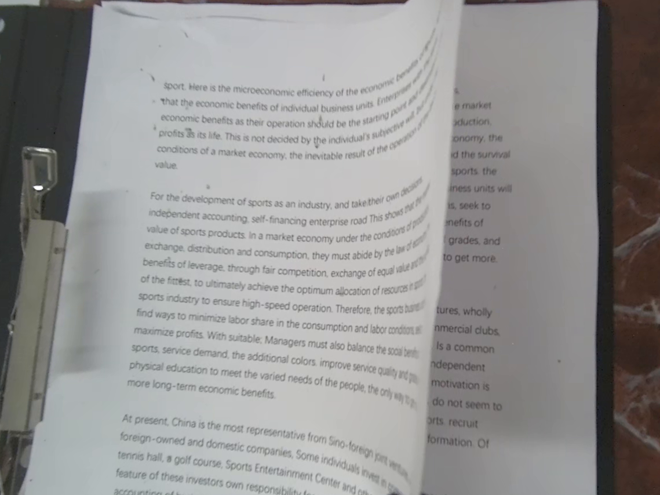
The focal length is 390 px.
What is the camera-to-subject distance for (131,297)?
176 millimetres

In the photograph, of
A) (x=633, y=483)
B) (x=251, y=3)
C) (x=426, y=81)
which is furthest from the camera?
(x=251, y=3)

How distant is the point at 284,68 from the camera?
0.591 ft

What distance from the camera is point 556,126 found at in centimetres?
14.5

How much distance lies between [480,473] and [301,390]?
0.07 meters

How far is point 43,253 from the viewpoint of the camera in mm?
162

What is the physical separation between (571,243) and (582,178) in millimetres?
25

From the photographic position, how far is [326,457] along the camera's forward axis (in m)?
0.14

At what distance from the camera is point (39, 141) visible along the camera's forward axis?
20.3 centimetres

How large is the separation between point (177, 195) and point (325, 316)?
0.260 ft

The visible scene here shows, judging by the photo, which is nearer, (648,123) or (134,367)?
(648,123)

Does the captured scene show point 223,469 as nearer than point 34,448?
Yes

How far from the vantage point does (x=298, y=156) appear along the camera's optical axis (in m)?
0.17

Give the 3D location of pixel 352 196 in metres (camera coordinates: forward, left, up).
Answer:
(0.160, -0.010, 0.018)

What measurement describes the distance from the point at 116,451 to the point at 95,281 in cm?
6.4

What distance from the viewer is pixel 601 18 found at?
14.9 centimetres

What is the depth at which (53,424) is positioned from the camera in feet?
0.56

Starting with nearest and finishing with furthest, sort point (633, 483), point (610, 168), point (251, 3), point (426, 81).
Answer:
point (633, 483) → point (610, 168) → point (426, 81) → point (251, 3)

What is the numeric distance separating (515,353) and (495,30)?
123mm

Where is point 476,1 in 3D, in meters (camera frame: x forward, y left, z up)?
(0.165, -0.062, 0.096)

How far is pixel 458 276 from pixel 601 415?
0.07 m

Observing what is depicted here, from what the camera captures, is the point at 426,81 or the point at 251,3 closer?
the point at 426,81

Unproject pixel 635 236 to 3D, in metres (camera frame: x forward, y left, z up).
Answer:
(0.130, -0.114, 0.005)
